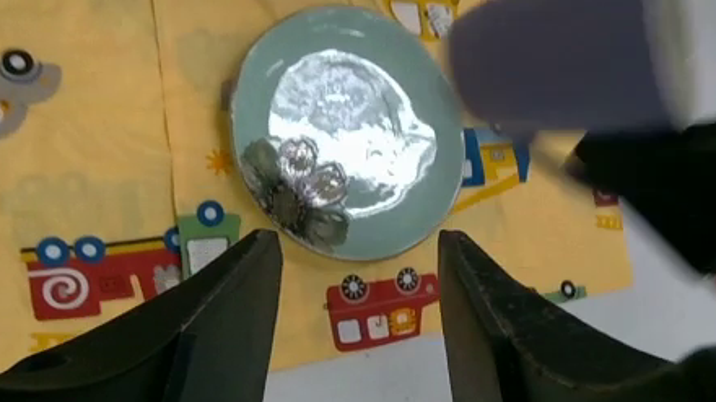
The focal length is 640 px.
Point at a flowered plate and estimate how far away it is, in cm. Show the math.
Position in the image: (345, 113)
Edges: (347, 7), (347, 257)
Size in the image = 257 − 7 = 250 px
Real size ≈ 19.3 cm
Depth = focal length × real size ÷ size in the image = 640 × 19.3 ÷ 250 = 49.4 cm
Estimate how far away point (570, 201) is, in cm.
60.5
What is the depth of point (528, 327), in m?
0.086
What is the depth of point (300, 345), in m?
0.453
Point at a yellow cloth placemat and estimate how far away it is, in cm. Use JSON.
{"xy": [142, 0], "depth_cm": 43.6}
